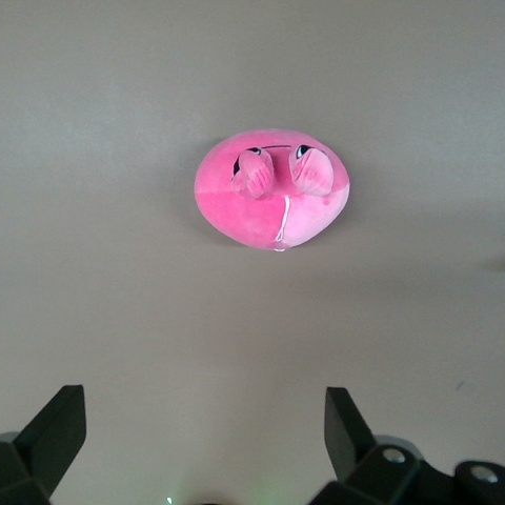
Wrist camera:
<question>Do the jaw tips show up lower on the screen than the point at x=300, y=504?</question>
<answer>No.</answer>
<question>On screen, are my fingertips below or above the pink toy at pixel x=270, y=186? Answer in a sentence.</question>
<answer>The fingertips appear below the pink toy at pixel x=270, y=186 in the photo.</answer>
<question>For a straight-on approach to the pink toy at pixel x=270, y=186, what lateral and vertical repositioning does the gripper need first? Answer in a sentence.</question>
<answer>In the plane perpendicular to the gripper's axis, the tool must move to align with the pink toy at pixel x=270, y=186 by 5.2 cm to the right and 11.2 cm up.</answer>
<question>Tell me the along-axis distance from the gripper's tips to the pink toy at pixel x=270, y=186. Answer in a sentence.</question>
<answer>The axial distance from the jaws to the pink toy at pixel x=270, y=186 is 27.6 cm.</answer>
